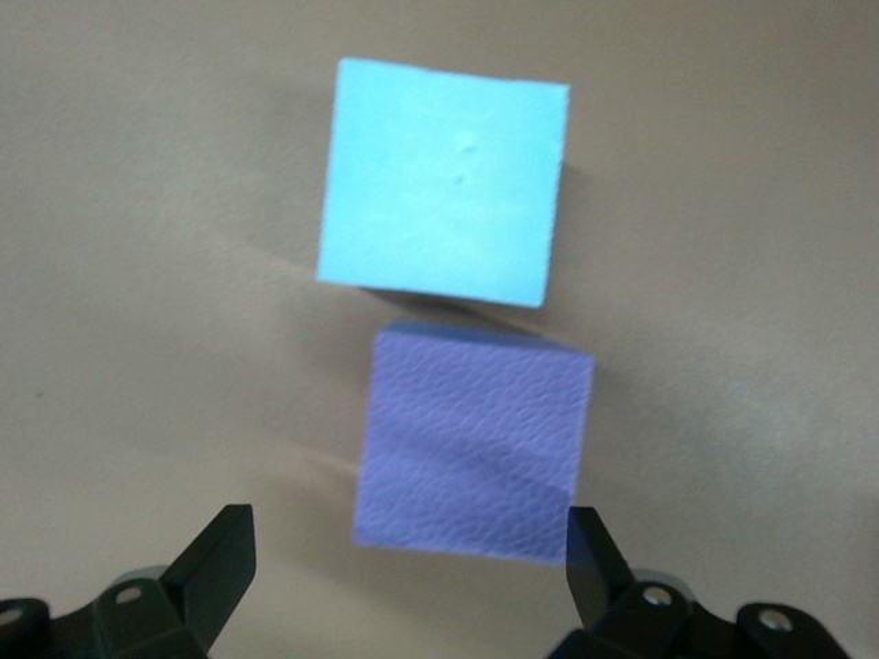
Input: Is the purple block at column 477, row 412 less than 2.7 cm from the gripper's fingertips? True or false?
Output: False.
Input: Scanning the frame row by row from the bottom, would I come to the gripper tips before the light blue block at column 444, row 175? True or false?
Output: True.
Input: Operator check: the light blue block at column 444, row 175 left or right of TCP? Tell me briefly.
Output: Right for the light blue block at column 444, row 175.
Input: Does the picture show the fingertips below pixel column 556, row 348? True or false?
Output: True.
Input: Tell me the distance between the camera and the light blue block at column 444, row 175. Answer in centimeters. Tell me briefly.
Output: About 14.0 cm from the camera.
